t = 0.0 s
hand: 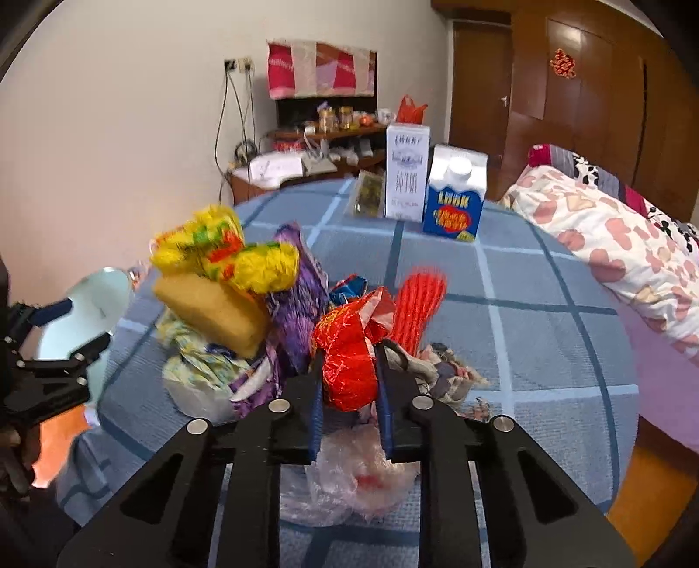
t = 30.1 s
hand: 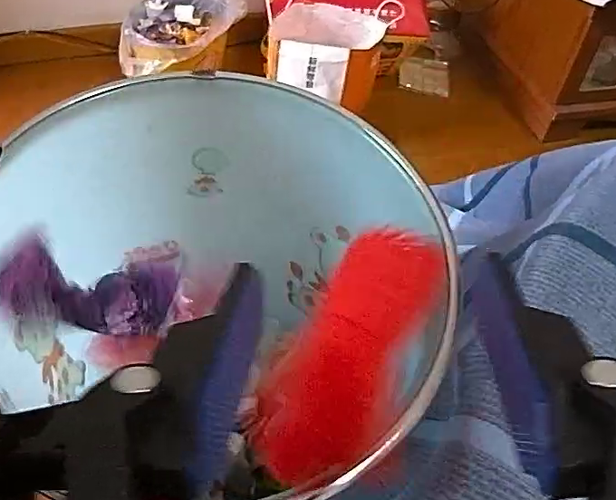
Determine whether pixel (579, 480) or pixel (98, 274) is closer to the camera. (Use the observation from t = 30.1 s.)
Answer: Pixel (579, 480).
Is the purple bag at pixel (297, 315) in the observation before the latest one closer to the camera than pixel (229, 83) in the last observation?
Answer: Yes.
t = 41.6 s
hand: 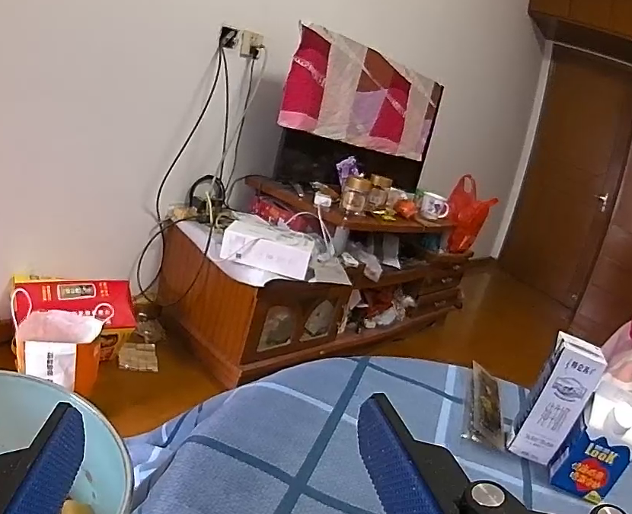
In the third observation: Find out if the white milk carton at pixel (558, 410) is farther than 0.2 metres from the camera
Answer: Yes.
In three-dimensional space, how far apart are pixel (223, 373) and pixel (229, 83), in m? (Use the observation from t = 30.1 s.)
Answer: 0.22 metres.
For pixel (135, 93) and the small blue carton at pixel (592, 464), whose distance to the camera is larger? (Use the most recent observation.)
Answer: Pixel (135, 93).
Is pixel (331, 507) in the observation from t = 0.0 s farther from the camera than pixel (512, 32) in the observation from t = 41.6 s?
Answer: No.
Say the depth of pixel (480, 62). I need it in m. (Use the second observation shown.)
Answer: 1.33 metres.
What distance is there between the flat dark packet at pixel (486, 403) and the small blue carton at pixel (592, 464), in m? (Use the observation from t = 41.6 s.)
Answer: 0.15 metres.
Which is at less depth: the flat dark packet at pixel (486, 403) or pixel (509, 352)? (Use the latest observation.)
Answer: The flat dark packet at pixel (486, 403).
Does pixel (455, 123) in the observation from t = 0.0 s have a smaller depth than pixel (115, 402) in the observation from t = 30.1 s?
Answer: No.
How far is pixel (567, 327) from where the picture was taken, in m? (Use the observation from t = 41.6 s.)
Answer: 3.18 metres.
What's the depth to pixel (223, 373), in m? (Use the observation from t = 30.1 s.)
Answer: 0.09 metres.
